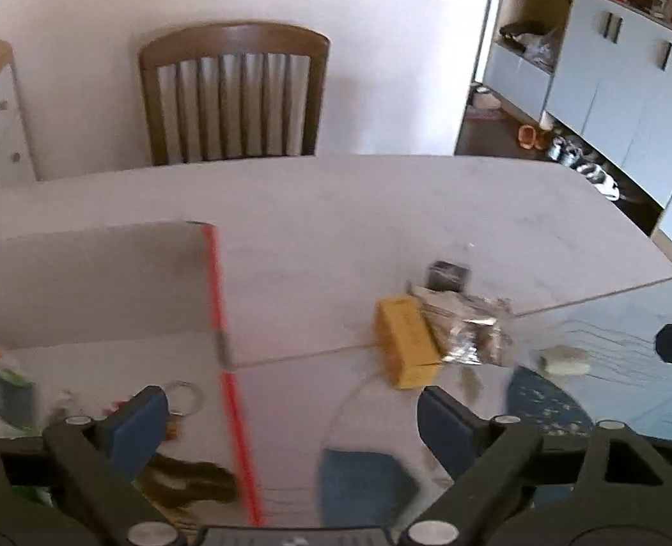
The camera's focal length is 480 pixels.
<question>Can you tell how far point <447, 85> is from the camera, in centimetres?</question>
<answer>Approx. 134.0cm</answer>
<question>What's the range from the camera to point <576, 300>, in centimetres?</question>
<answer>Approx. 45.8cm</answer>
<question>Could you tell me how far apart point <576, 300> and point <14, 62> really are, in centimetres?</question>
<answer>Approx. 120.3cm</answer>
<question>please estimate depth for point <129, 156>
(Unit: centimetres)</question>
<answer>Approx. 114.9cm</answer>
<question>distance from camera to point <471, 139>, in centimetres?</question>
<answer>Approx. 250.0cm</answer>
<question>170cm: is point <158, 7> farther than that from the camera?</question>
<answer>No</answer>
